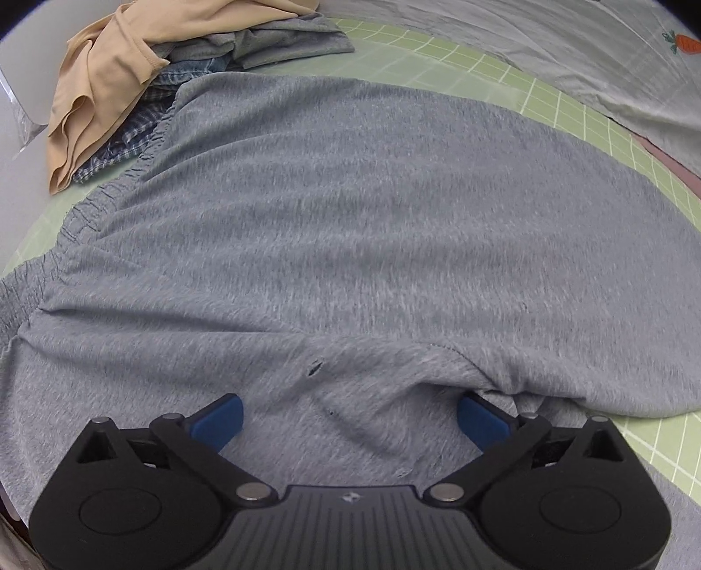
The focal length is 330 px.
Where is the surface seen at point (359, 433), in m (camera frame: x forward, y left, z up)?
(0.135, -0.004, -0.048)

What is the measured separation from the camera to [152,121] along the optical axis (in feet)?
0.751

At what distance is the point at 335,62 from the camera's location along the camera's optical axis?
0.929 feet

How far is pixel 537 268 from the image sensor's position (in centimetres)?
17.1

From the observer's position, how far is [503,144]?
0.219 metres

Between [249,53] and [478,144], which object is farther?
[249,53]

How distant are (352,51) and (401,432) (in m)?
0.406

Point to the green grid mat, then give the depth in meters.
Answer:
[565, 110], 0.269 meters

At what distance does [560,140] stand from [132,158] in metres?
0.413

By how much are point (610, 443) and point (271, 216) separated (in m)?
0.189

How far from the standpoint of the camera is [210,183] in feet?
0.633

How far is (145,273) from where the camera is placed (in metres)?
0.166

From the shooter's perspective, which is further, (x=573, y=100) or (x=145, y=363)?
(x=573, y=100)

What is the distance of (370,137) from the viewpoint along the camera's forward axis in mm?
207

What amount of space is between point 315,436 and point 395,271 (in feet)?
0.298

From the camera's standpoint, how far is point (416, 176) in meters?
0.192

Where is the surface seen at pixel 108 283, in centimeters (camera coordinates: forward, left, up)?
(16.0, 14.8, 2.3)

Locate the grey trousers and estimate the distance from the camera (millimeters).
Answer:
(351, 211), 178 millimeters

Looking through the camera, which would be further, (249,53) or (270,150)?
(249,53)
